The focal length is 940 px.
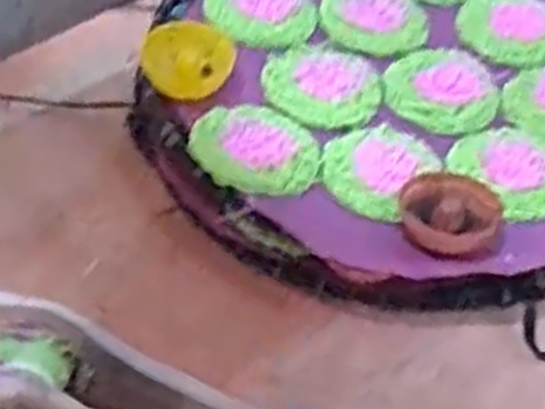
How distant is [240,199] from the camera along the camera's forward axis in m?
0.574

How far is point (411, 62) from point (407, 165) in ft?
0.382

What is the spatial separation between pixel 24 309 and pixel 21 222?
0.430ft

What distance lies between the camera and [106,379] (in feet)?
1.647

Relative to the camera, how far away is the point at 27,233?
0.587 metres

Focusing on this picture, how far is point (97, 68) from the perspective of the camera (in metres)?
0.717

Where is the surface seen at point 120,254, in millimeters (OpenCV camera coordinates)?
(-95, 31, 582)

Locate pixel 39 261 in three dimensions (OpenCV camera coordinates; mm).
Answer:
(-143, 35, 574)

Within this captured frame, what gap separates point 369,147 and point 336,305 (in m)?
0.108

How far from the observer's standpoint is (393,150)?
1.993ft

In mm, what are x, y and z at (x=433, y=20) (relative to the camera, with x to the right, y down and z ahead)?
(120, -138, 717)

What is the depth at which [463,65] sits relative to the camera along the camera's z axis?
68.5 cm

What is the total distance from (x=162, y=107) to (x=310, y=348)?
189mm

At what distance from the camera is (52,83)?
27.68 inches

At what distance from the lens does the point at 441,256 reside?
21.95 inches

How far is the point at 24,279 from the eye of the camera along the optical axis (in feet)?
1.850
